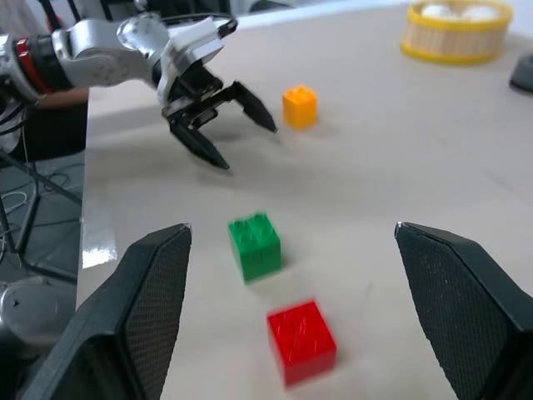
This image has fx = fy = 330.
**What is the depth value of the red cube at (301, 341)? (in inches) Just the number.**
7.1

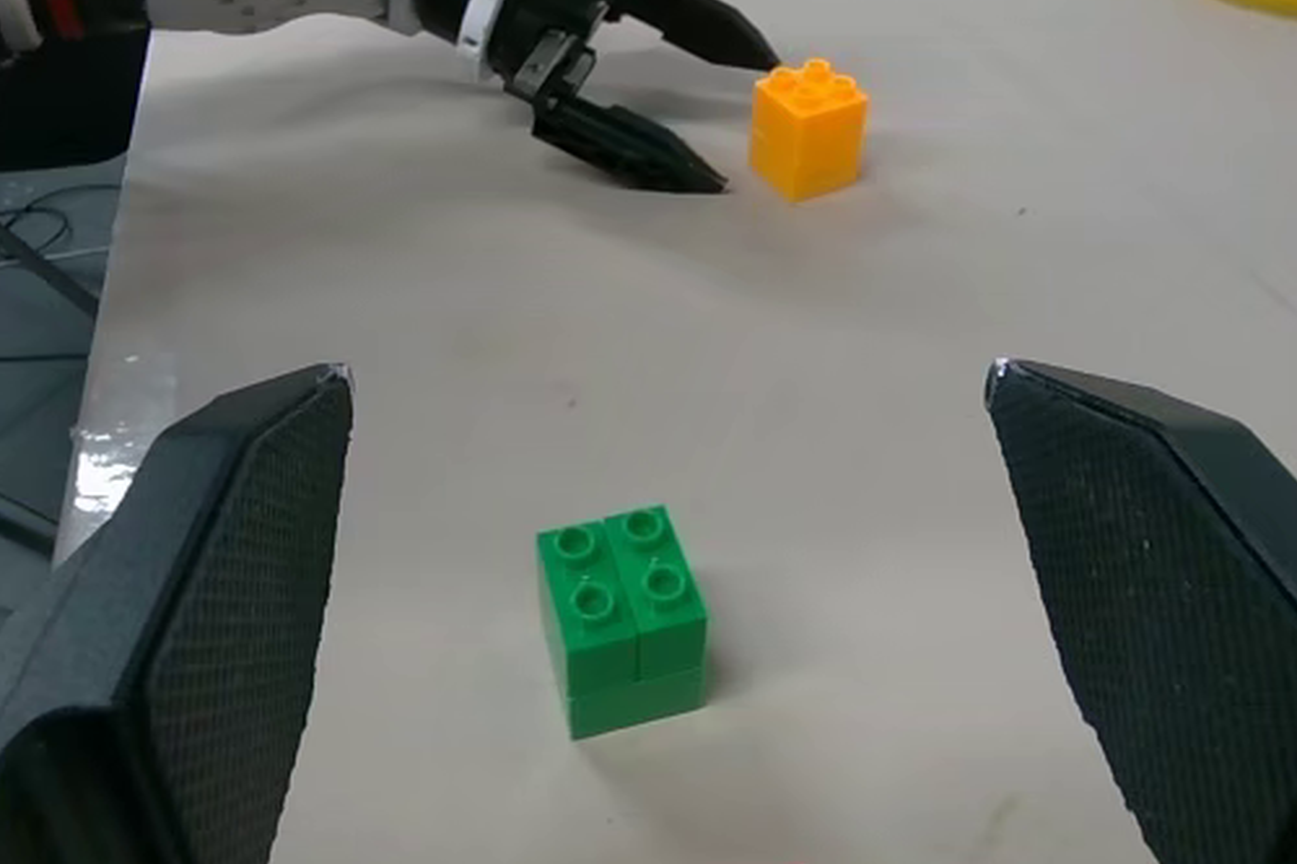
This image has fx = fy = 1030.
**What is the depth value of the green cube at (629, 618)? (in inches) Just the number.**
8.3

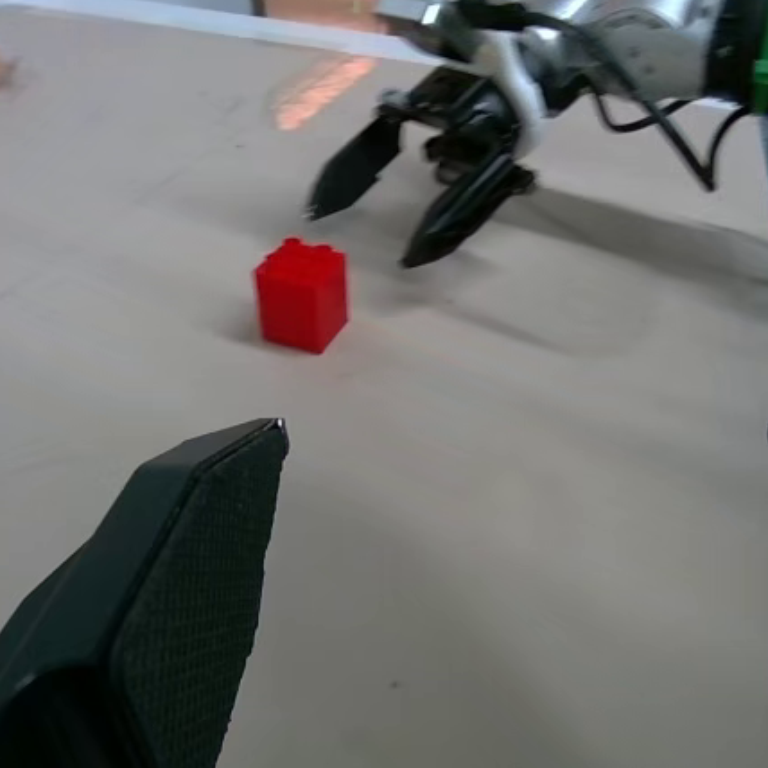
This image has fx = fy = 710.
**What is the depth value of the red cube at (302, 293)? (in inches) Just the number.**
12.0

